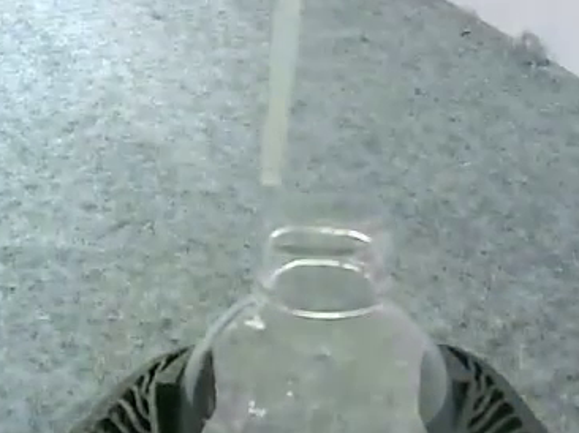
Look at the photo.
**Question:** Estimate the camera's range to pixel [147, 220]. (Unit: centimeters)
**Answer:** 31.8 cm.

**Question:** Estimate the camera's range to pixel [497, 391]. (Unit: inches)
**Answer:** 4.3 in.

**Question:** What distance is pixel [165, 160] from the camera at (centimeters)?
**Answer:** 34.6 cm.

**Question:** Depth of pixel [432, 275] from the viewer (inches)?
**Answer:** 11.9 in.

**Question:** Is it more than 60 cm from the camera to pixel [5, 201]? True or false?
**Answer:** False.

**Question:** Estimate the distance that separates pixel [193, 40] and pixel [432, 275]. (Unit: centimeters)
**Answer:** 21.2 cm.

